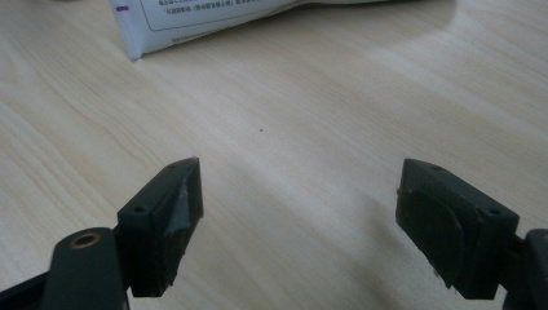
(1) The white toothpaste tube at pixel (226,16) and the surface at (544,134): distance? (Unit: cm) Answer in JSON.
Solution: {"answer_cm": 16.3}
(2) Give the depth of the white toothpaste tube at pixel (226,16) relative to the camera. (Unit: cm) Answer in JSON.
Solution: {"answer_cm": 14.5}
(3) What is the direct line distance between the surface at (454,171) and the surface at (109,72)? (Unit: cm) Answer in JSON.
Solution: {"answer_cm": 18.6}
(4) what's the real distance the surface at (74,165) to the surface at (335,182)
(Unit: cm) Answer in JSON.
Solution: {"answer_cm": 12.7}
(5) Answer this for the image: the surface at (544,134) closer to the camera than the surface at (109,72)? Answer in JSON.
Solution: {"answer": true}
(6) please estimate depth for the surface at (335,182)
(Unit: cm) Answer in JSON.
Solution: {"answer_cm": 12.6}
